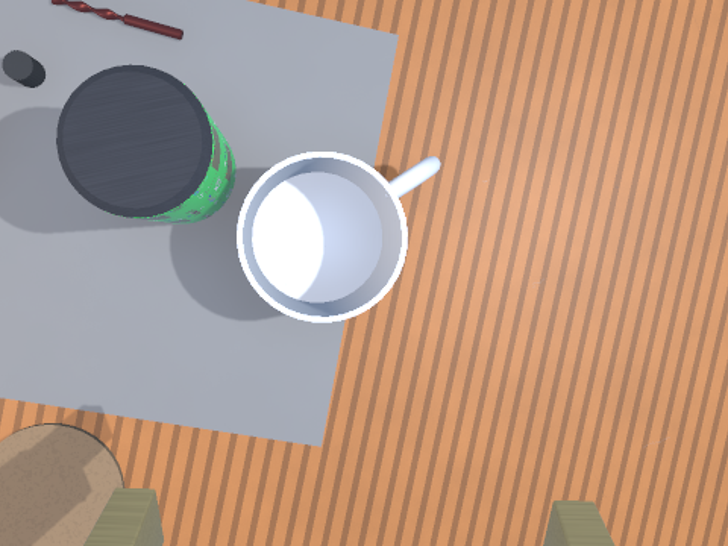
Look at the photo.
- Could you check if the can located at (x=144, y=147) is closer to the camera than 53cm? Answer in JSON.
- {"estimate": true}
- Estimate depth: the coaster located at (x=46, y=486). Measure in cm. A rough figure will do. Answer in JSON.
- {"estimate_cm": 39}
- How far away does pixel (x=522, y=308) sit from the point where this was shot (cm)? A rough figure will do. Answer in JSON.
- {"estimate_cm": 42}
